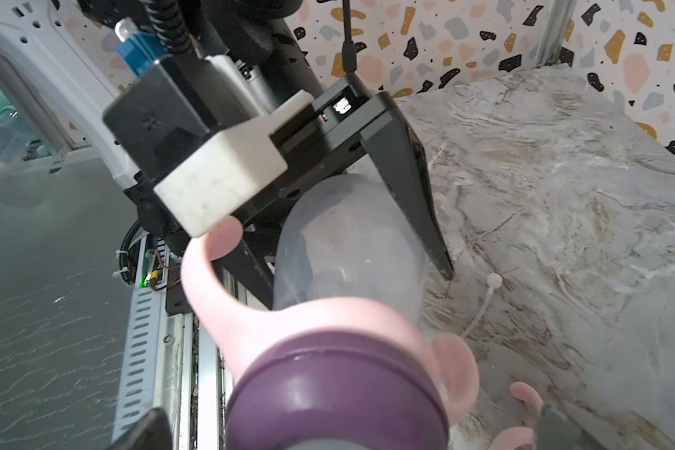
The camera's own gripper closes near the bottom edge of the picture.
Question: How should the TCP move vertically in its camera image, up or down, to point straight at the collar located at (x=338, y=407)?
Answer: up

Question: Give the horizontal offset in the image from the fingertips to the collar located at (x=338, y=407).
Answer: left by 4mm

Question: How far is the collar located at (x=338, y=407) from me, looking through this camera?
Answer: ~85mm

